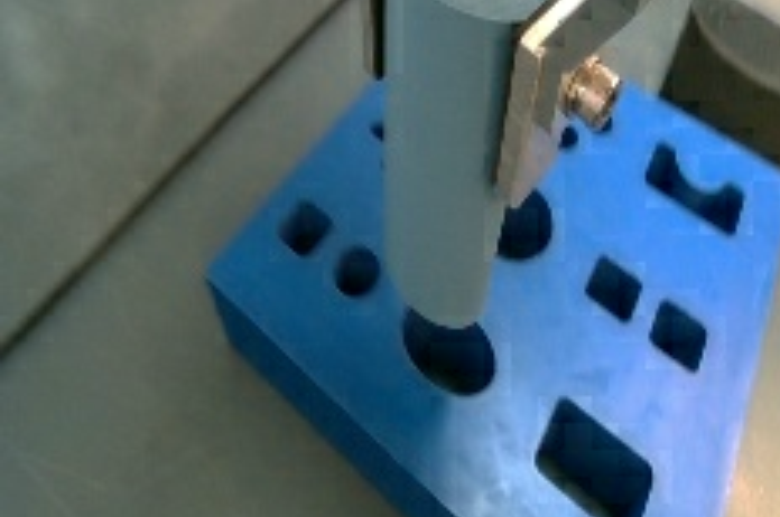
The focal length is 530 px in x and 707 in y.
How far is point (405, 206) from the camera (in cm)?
15.5
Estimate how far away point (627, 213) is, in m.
0.282
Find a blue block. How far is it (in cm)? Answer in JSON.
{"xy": [660, 397], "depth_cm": 23.2}
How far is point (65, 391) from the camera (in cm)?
27.0
